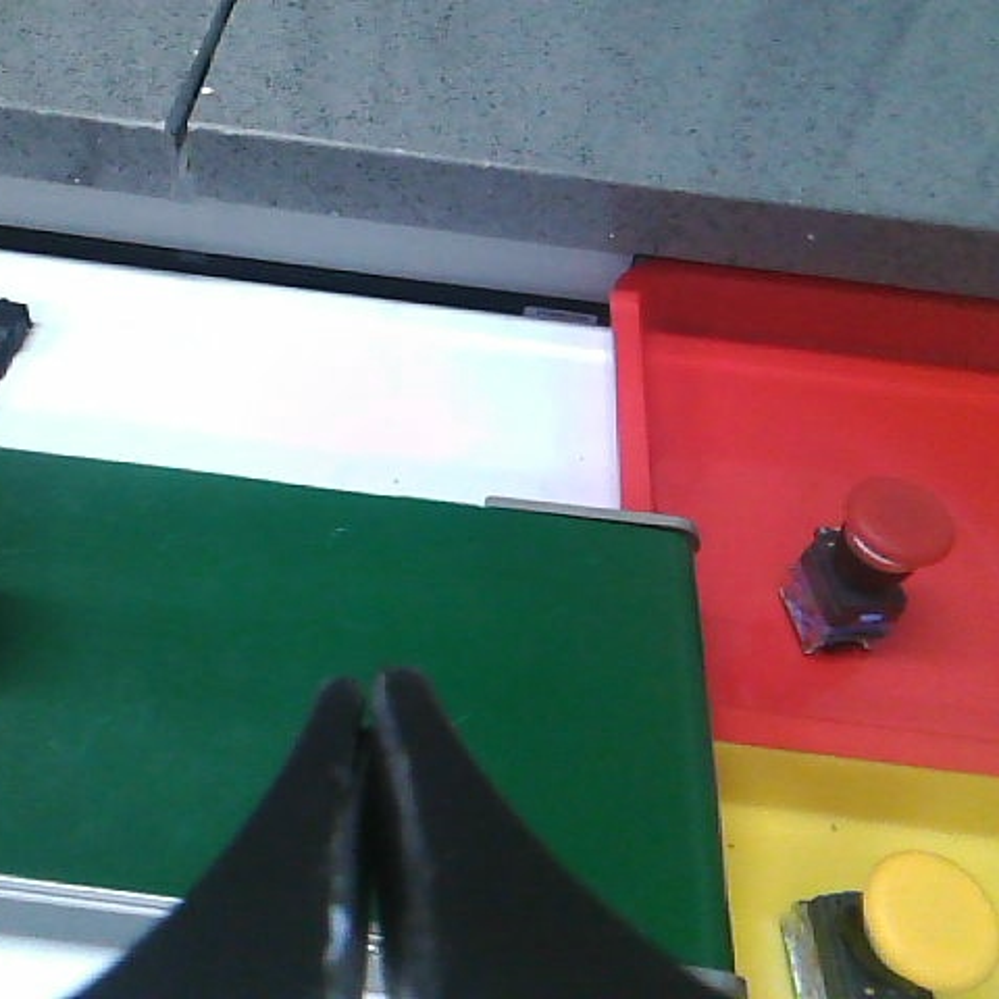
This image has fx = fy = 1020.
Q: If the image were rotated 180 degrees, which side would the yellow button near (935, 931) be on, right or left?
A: Left
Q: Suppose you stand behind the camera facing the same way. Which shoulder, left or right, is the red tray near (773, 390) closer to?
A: Right
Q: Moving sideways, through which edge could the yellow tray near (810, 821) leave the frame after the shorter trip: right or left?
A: Right
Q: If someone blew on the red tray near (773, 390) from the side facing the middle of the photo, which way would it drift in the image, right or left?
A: Right
